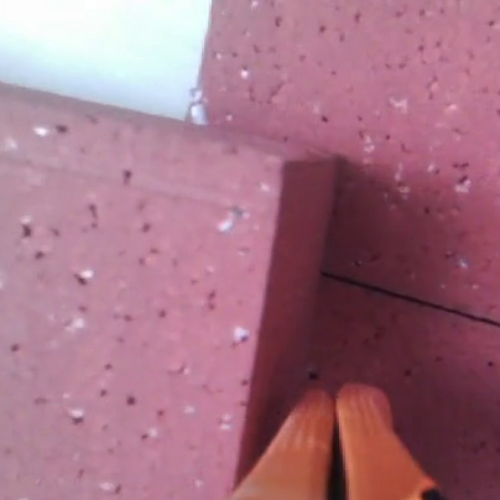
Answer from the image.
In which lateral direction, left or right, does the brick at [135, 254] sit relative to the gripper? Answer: Left.
